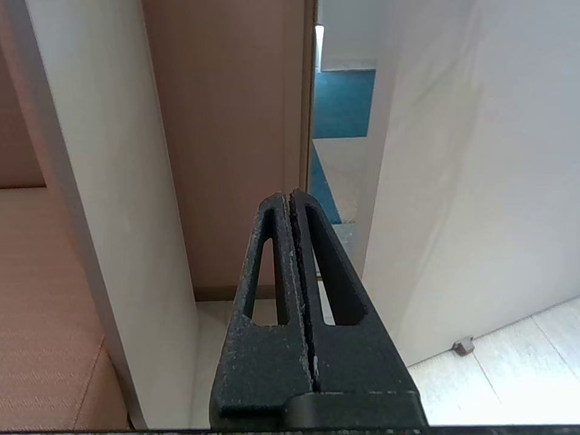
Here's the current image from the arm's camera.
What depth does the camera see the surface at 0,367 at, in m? 0.402m
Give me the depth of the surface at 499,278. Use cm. 86.5cm
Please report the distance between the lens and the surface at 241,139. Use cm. 86.8cm
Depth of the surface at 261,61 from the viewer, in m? 0.785m
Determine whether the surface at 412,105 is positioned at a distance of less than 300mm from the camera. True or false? false
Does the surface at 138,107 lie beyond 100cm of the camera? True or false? false
